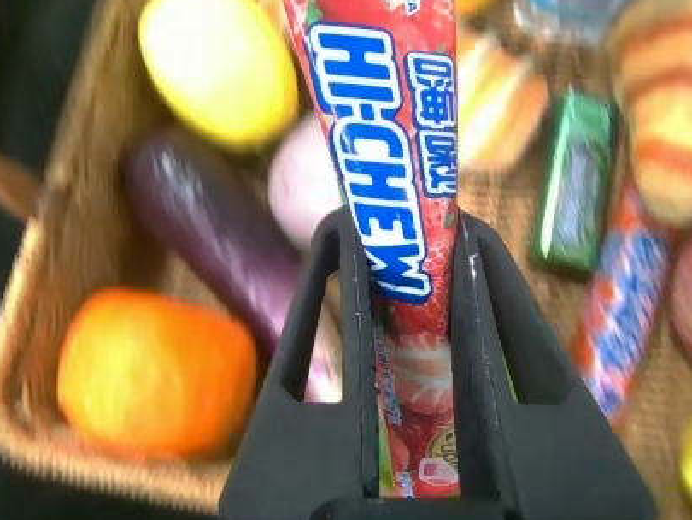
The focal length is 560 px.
Operator: What's the z-distance of the surface at (211, 185) from the camera? (in centimetres)
Robot: 23.5
Operator: How far from the camera would you say the stick at pixel (378, 94) is? (in centimetres)
Robot: 10.2
Operator: Can you tell how far the surface at (426, 267) is from the camera? (in centimetres)
Robot: 11.6
Operator: Checking: how far is the stick at pixel (378, 94) from the surface at (426, 175)? (in centimetres)
Robot: 1.8
Operator: Out of the surface at (175, 248) and the surface at (684, 65), which is closer in?
Robot: surface at (684, 65)
